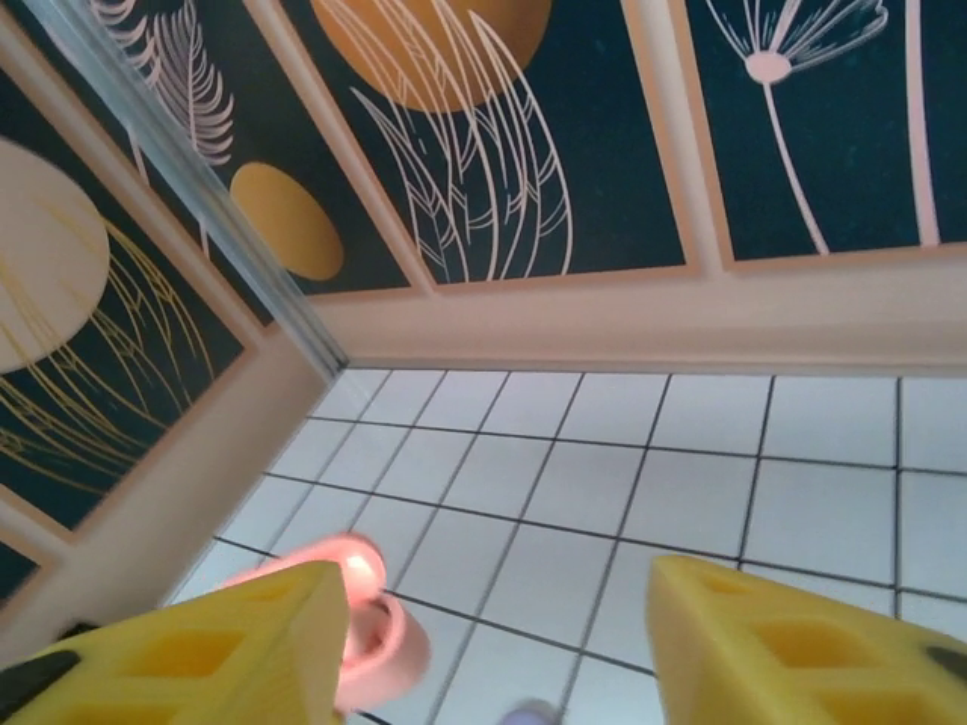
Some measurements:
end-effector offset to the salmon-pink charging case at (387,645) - left by 29 mm, down by 72 mm and forward by 47 mm
